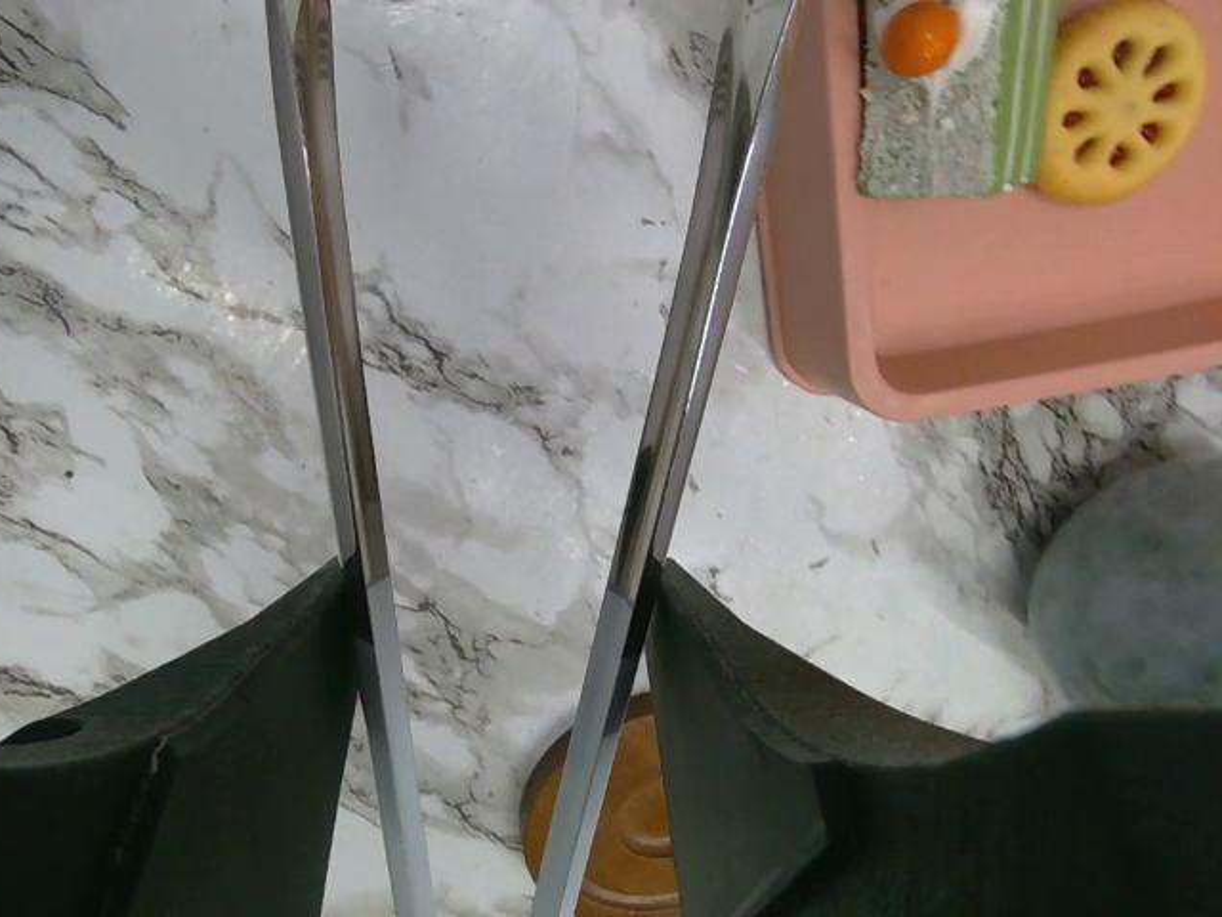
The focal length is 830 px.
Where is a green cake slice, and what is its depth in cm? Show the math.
Position in the image: (938, 94)
Edges: (862, 100), (1045, 100)
Size in the image = 1045 - 862 = 183 px
Actual size ≈ 3.6 cm
Depth = focal length * actual size / size in the image = 830 * 3.6 / 183 = 16.3 cm
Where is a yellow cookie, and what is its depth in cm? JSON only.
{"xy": [1129, 77], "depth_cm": 18.9}
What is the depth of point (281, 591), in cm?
24.9
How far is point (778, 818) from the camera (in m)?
0.067
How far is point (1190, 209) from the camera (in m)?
0.216
